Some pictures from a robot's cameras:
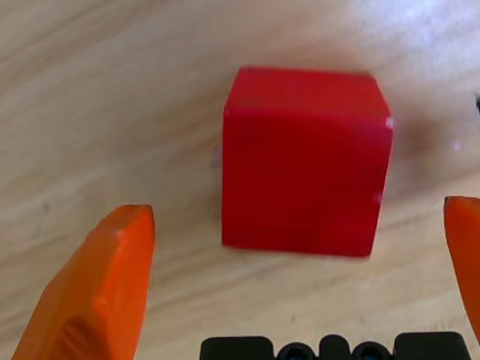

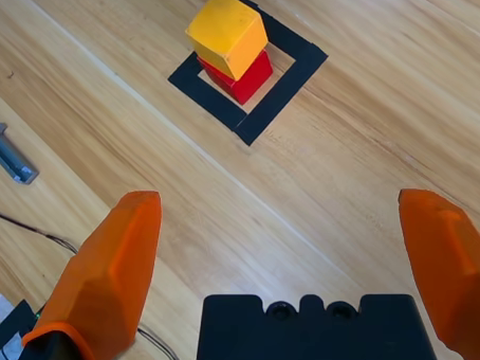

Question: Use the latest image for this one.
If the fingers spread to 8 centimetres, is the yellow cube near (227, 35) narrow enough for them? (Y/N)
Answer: Y.

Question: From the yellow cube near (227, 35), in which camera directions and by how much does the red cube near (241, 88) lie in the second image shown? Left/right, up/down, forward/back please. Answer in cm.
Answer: Right 0.7 centimetres, down 2.5 centimetres and forward 5.0 centimetres.

